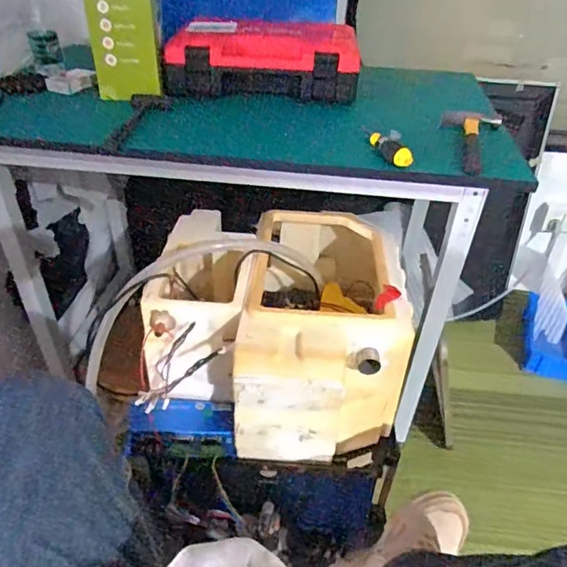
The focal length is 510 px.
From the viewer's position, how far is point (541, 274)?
1.53 m

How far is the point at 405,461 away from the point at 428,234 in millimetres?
570

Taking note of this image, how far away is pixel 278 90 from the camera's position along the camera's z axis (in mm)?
955

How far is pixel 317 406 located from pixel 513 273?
3.788 ft

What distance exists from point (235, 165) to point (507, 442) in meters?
0.89

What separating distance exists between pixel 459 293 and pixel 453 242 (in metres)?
0.68

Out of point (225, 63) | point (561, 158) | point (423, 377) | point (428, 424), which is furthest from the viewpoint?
point (561, 158)

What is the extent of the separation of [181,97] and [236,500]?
2.323 ft

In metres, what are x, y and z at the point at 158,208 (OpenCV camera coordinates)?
(-0.376, -0.225, 1.528)

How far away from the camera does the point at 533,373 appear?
4.616ft

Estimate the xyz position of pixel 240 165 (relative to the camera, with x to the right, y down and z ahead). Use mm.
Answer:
(-85, -234, 1004)

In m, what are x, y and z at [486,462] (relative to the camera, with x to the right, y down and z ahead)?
(0.479, 0.424, 1.200)

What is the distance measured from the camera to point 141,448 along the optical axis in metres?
0.70

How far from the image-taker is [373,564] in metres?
0.77

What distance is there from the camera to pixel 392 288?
743 millimetres

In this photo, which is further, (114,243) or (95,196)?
(114,243)

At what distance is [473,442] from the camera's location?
121.6 centimetres

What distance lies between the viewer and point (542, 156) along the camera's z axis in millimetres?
1491

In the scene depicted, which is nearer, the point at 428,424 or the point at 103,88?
the point at 103,88

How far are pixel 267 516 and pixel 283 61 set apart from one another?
2.616ft

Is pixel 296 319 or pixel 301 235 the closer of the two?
pixel 296 319

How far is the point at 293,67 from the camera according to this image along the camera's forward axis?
0.93 metres

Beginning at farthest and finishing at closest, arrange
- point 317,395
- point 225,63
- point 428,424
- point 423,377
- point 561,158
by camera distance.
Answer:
1. point 561,158
2. point 428,424
3. point 423,377
4. point 225,63
5. point 317,395
